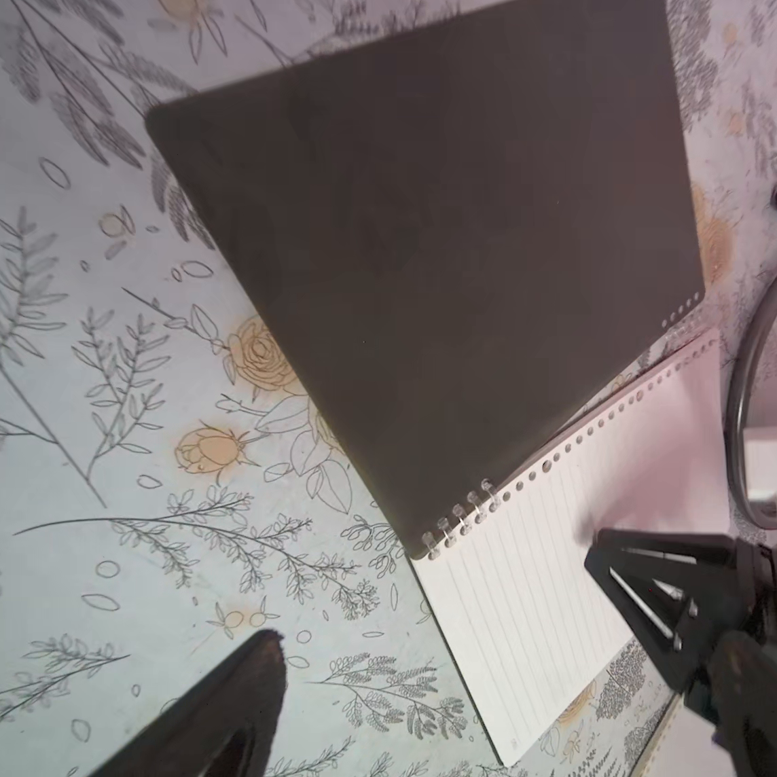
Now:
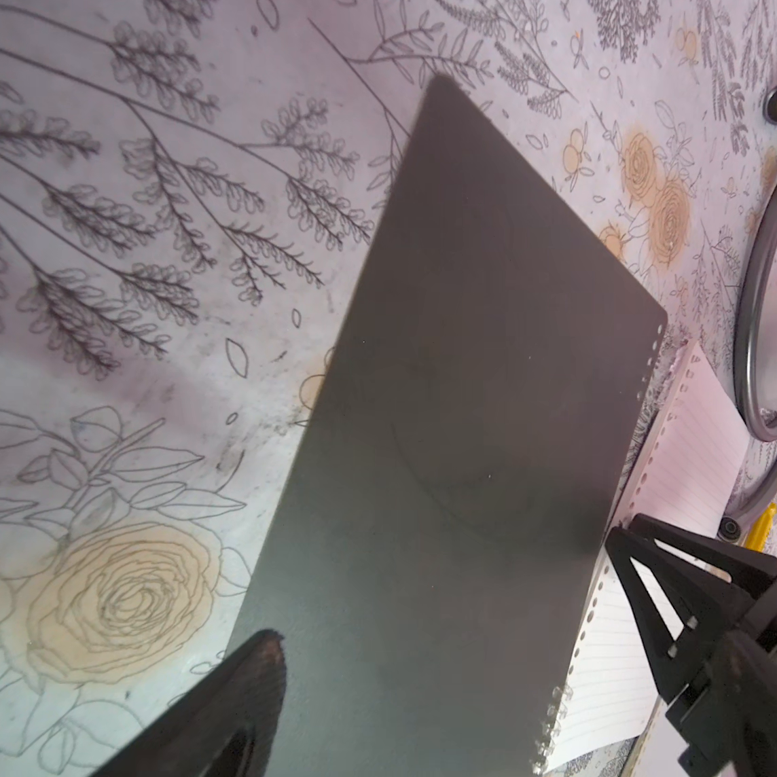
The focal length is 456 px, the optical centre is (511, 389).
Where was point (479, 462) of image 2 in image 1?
[558, 393]
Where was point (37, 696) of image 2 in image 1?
[316, 443]
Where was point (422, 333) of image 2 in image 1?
[532, 291]
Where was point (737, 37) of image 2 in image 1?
out of view
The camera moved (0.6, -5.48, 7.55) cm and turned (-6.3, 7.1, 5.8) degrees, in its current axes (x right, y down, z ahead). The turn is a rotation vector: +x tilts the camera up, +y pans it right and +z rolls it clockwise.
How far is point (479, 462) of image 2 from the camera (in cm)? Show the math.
In image 1: (558, 393)
Lens distortion: small
Corrected for the turn = (558, 393) rotated by (6.3, -7.1, -5.8) degrees = (499, 341)
Parallax in y = 341 − 462 = -121 px
Pixels from centre = 341 − 389 = -48 px
Depth = (focal length × move down − pixels from centre × move ahead) ÷ parallax = (456 × (-5.48) − (-48) × 7.55) ÷ (-121) = (-2498.88 − (-362.4)) ÷ (-121) = -2136.48 ÷ (-121) = 17.7 cm
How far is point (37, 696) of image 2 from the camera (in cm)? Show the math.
In image 1: (316, 443)
Lens distortion: small, but non-square pixels can throw off triangulation
Depth by eye ≈ 10.2 cm
